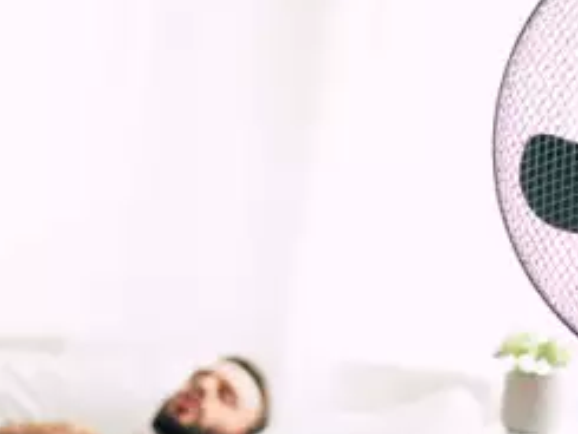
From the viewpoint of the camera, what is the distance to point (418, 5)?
114 inches

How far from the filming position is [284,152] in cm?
297

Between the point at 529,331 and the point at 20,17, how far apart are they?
4.44 feet

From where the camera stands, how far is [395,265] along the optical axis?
2893 mm

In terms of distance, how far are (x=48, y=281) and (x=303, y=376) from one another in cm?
60

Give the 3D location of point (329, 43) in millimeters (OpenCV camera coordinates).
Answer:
(78, -332, 2944)

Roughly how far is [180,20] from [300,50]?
266 mm

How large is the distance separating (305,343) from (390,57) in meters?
0.57

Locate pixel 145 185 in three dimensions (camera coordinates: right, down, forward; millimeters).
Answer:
(-286, -63, 3084)

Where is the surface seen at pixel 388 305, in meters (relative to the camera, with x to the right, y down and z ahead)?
(0.19, 0.17, 2.90)

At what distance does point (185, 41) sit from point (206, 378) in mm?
768

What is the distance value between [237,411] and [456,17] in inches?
33.5

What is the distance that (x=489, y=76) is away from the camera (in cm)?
284

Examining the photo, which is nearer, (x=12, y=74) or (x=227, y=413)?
(x=227, y=413)

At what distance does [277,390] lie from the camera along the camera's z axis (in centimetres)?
292

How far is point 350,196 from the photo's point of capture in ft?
9.54

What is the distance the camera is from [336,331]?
291cm

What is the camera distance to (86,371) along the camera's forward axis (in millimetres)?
2811

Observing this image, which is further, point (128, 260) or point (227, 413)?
point (128, 260)

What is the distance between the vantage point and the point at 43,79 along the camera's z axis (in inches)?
126
